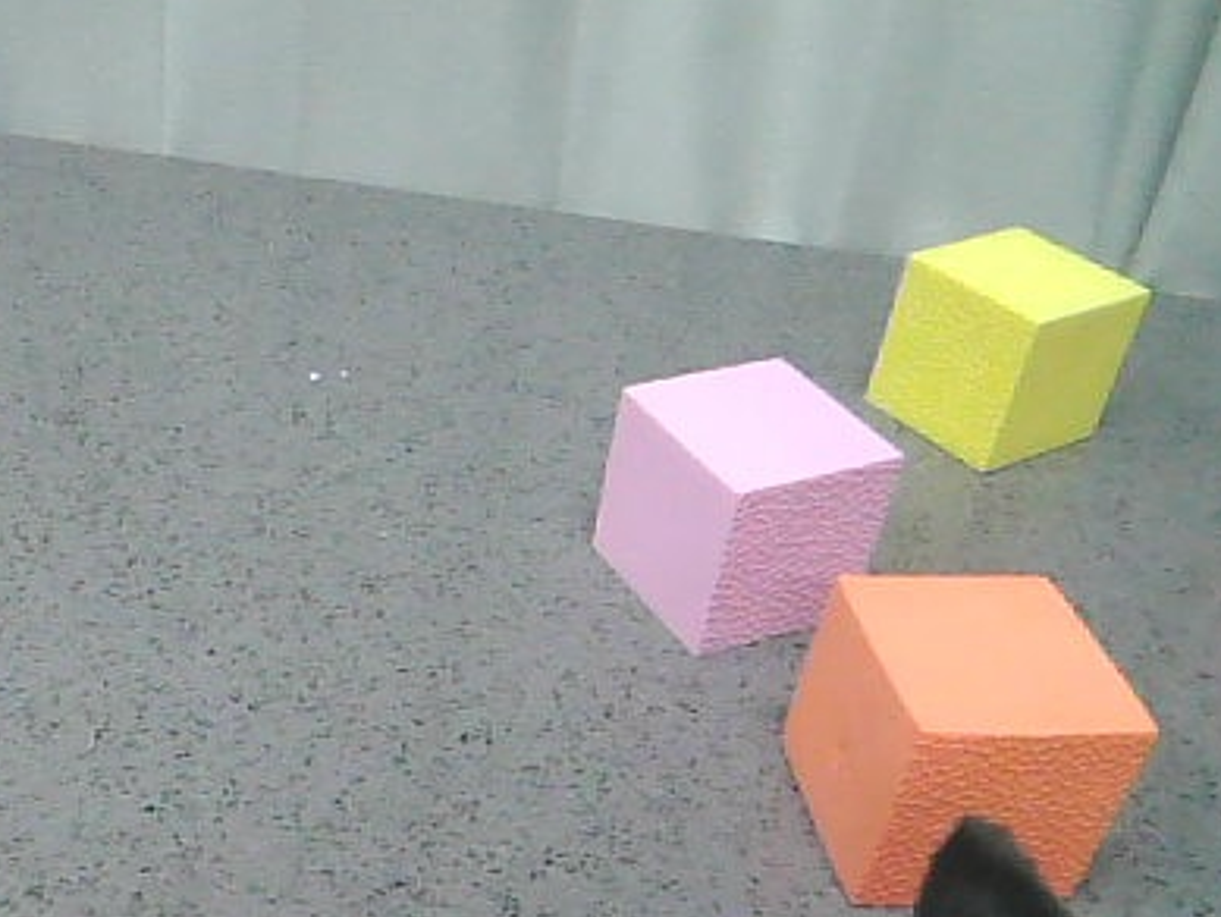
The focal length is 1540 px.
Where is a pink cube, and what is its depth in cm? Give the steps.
Position in the image: (748, 485)
Edge pixels: (637, 595), (826, 394)
Apparent size = sqrt((826 - 637)**2 + (595 - 394)**2) = 276 px
Physical size ~ 8.3 cm
Distance = focal length * physical size / apparent size = 1540 * 8.3 / 276 = 46.3 cm
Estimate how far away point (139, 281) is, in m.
0.625
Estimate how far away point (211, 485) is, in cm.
51.6
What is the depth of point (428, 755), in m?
0.422
